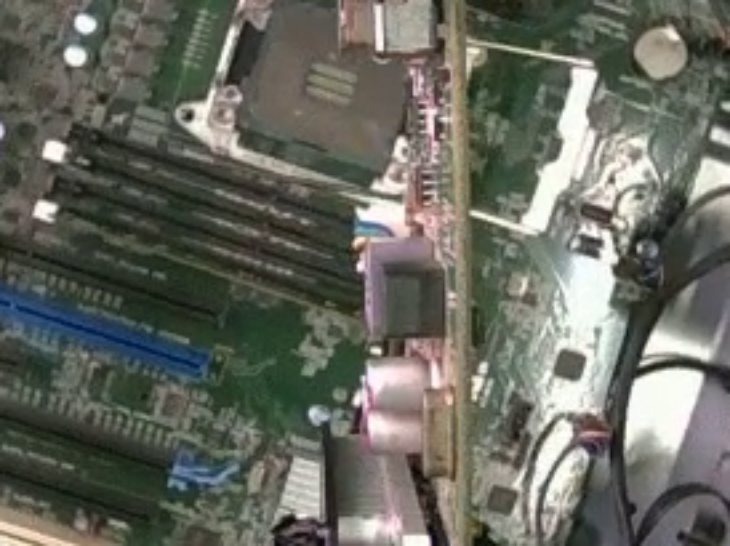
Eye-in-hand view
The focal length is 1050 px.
### What is the distance between the camera and the spot at [155, 496]?
[A] 629 millimeters
[B] 256 millimeters
[C] 164 millimeters
[D] 402 millimeters
[D] 402 millimeters

### Given 200 millimeters, is the spot at [355, 201] nearer the camera than that?
[A] No
[B] Yes
[A] No

### Give the depth of the spot at [283, 502] relative to the camera.
[A] 400 millimeters
[B] 582 millimeters
[A] 400 millimeters

### So is the spot at [238, 105] further from the camera than 580 millimeters, would you say?
[A] No
[B] Yes
[A] No

### What depth would a depth sensor at the camera report for the spot at [3, 27]?
[A] 90 millimeters
[B] 793 millimeters
[C] 186 millimeters
[D] 384 millimeters
[D] 384 millimeters

### Next, the distance between the spot at [238, 105] and the spot at [355, 201].
[A] 95 millimeters
[B] 56 millimeters
[B] 56 millimeters

### I want to know how far the spot at [283, 502] is from the spot at [3, 27].
[A] 207 millimeters
[B] 631 millimeters
[C] 361 millimeters
[D] 118 millimeters
[A] 207 millimeters

